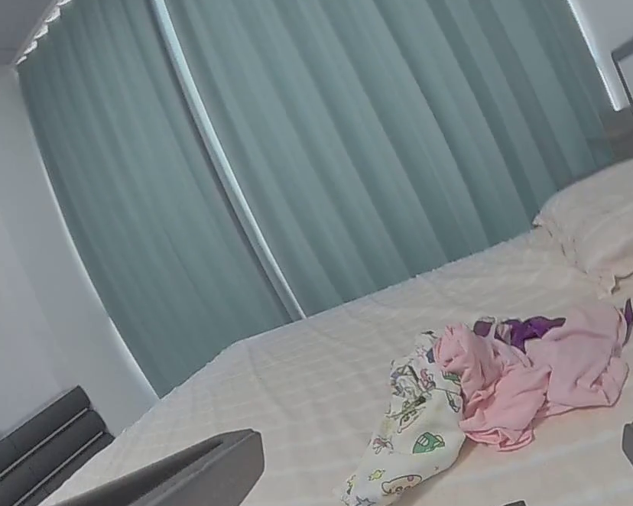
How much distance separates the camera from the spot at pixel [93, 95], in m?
2.386 m.
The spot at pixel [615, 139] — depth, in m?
1.168 m.
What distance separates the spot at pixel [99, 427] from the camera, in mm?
2495 mm.
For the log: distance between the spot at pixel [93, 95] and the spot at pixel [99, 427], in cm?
209.5 cm.
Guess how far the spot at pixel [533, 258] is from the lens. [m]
0.949 m.
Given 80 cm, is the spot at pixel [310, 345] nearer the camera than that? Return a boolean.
False
